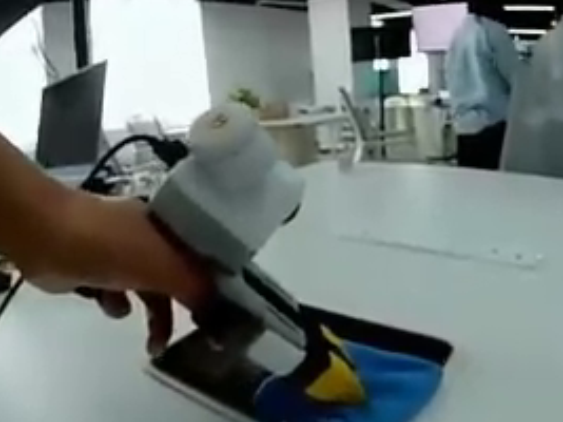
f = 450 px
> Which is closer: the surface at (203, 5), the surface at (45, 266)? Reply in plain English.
The surface at (45, 266), I think.
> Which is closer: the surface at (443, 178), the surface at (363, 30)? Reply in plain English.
The surface at (443, 178), I think.
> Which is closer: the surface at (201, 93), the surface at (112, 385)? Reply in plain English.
The surface at (112, 385), I think.
